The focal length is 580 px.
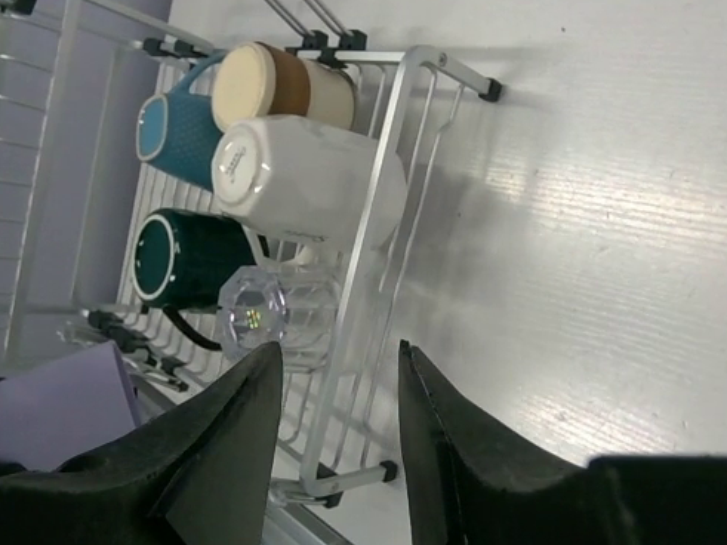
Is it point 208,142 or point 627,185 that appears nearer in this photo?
point 627,185

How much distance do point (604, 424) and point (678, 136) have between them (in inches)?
6.83

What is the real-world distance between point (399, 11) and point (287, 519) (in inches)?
17.89

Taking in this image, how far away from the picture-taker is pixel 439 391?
108 millimetres

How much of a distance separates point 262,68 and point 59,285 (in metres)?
0.527

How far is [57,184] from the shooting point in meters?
0.730

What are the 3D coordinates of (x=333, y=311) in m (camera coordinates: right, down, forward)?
(-0.019, 0.026, 0.378)

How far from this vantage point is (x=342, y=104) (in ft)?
1.410

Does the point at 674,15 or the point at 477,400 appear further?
the point at 477,400

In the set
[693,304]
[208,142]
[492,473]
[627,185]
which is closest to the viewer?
[492,473]

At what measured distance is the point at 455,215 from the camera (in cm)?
43.2

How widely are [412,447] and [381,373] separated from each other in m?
0.363

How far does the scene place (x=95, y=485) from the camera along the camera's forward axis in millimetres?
62

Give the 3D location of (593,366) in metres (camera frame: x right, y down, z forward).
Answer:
(0.141, 0.058, 0.356)

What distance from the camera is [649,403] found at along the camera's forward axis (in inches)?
13.12

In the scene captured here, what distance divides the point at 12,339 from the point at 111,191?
359 millimetres

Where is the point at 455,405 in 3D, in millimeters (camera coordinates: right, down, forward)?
(16, 23, 100)

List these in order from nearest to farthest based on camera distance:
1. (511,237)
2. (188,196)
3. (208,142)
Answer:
(511,237), (208,142), (188,196)

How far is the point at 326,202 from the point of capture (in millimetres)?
355

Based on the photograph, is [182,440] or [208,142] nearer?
[182,440]

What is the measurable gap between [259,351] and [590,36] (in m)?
0.336

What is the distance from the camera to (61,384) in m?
0.326

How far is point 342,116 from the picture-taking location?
431mm
